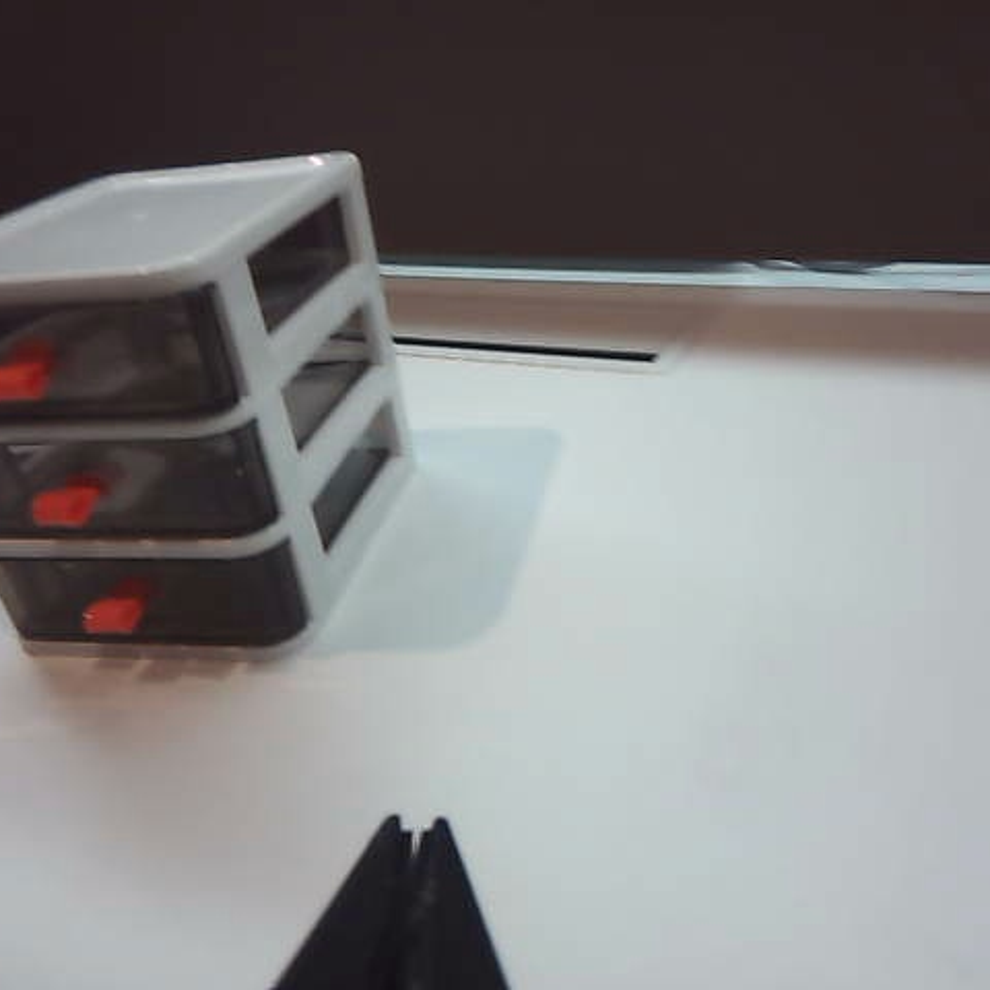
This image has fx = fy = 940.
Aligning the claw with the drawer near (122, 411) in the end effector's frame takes 12.3 cm to the left and 5.9 cm down.
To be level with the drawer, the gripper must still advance 21.6 cm.
